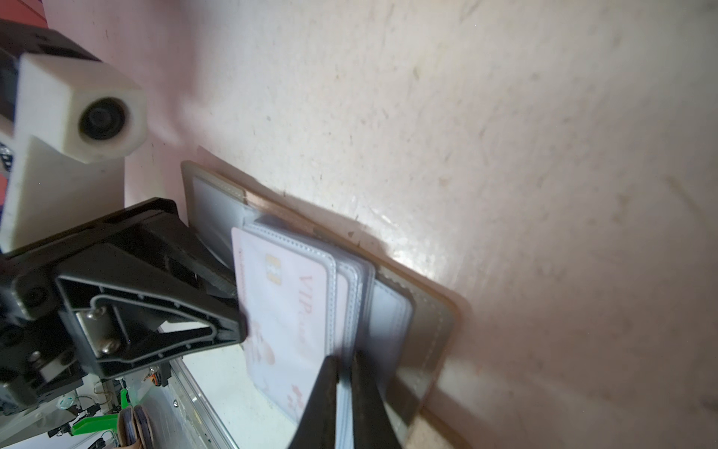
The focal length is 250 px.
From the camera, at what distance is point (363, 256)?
0.088 meters

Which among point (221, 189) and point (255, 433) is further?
point (255, 433)

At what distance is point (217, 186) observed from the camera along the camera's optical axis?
133 millimetres

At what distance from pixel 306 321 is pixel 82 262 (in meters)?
0.105

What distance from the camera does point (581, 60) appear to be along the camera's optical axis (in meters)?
0.047

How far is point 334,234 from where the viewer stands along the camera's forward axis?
95mm

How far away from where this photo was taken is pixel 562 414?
0.062 m

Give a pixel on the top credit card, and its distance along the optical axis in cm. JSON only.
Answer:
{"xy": [279, 311], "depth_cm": 10.6}

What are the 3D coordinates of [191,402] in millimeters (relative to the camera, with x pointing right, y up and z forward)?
(-178, -193, 289)

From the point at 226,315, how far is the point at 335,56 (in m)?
0.112

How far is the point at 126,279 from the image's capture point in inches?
4.43

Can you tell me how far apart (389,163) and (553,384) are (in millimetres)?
68

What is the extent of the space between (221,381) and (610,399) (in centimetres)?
24.7

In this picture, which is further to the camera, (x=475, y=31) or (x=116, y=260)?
(x=116, y=260)

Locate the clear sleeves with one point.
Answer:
(350, 283)

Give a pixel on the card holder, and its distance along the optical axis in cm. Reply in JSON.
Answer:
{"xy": [429, 330], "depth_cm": 7.8}

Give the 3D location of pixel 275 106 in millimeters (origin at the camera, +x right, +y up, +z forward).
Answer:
(-27, 43, 98)

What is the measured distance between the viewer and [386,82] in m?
0.069

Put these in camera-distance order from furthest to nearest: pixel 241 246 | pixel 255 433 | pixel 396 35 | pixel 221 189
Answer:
pixel 255 433 → pixel 221 189 → pixel 241 246 → pixel 396 35

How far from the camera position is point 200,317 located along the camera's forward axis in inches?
4.75
